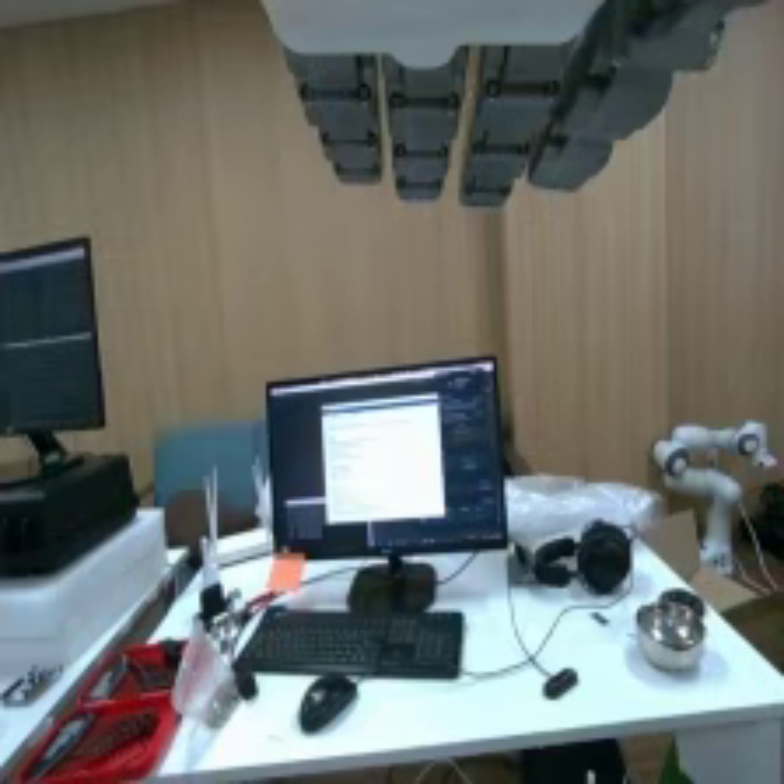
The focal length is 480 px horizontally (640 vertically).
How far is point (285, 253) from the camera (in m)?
2.809
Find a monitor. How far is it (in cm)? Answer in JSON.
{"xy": [393, 463], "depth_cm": 110.9}
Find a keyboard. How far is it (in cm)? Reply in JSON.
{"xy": [285, 642], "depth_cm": 99.1}
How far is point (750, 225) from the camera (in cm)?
266.5
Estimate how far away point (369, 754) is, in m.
0.748
